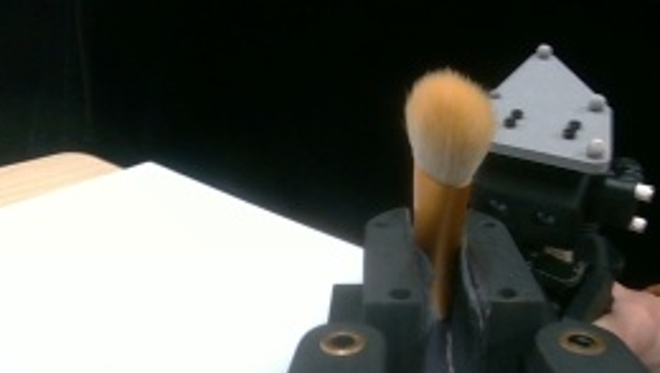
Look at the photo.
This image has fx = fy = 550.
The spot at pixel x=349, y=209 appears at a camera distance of 1119 mm.
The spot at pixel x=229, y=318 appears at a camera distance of 391 mm.
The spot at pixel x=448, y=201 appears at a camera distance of 86 mm.
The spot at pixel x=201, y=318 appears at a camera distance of 386 mm.
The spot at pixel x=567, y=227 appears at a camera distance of 184 mm.
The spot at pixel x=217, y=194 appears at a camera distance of 578 mm.
